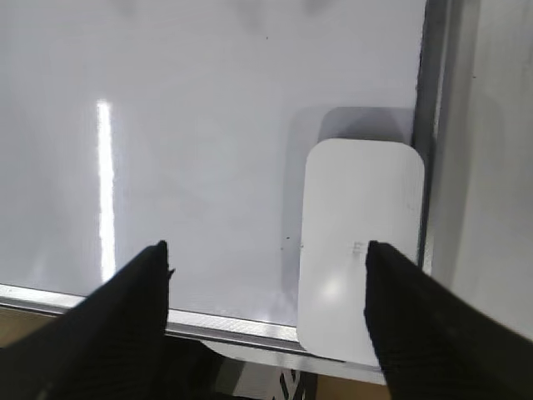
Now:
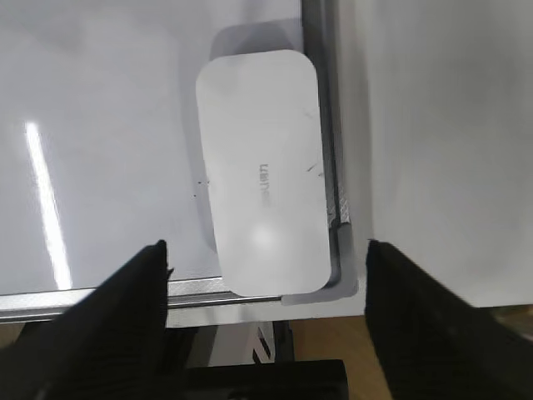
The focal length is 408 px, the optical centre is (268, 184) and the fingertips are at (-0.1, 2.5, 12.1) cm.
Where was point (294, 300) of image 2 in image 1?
[359, 367]
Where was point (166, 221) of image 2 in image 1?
[251, 266]
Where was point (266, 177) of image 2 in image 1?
[358, 254]
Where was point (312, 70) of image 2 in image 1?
[420, 168]
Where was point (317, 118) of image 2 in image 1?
[418, 212]
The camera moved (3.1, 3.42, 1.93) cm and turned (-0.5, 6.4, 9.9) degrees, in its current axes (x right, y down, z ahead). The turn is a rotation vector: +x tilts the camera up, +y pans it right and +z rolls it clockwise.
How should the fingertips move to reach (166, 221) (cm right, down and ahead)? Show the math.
In image 1: (251, 266)
Lens distortion: small
Without the rotation = (251, 266) rotated by (0.5, -6.4, -9.9) degrees = (219, 269)
Shift in x = 219 - 166 = 53 px
Pixels from centre = 219 - 268 = -49 px
Depth = (focal length * move right - pixels from centre * move ahead) / shift = (408 * 3.1 - (-49) * 1.93) / 53 = (1264.8 - (-94.57)) / 53 = 1359.37 / 53 = 25.6 cm
Right of the camera = (x - centre x) * depth / focal length = (166 - 268) * 25.6 / 408 = -6.4 cm
Down from the camera = (y - centre y) * depth / focal length = (221 - 184) * 25.6 / 408 = 2.3 cm
Offset = (right, down, depth) - fingertips = (-6.4, 2.3, 25.6) - (-0.1, 2.5, 12.1) = (-6.3, -0.2, 13.5) cm
Between the fingers? no
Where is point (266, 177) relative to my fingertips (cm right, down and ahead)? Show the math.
In image 1: (358, 254)
Lens distortion: small
Without the rotation = (358, 254) rotated by (0.5, -6.4, -9.9) degrees = (321, 237)
Shift in y = 237 - 177 = 60 px
Pixels from centre = 237 - 184 = 53 px
Depth = (focal length * move down - pixels from centre * move ahead) / shift = (408 * 3.42 - 53 * 1.93) / 60 = (1395.36 - 102.29) / 60 = 1293.07 / 60 = 21.6 cm
Right of the camera = (x - centre x) * depth / focal length = (266 - 268) * 21.6 / 408 = -0.1 cm
Down from the camera = (y - centre y) * depth / focal length = (177 - 184) * 21.6 / 408 = -0.4 cm
Offset = (right, down, depth) - fingertips = (-0.1, -0.4, 21.6) - (-0.1, 2.5, 12.1) = (0.0, -2.9, 9.5) cm
Between the fingers? no
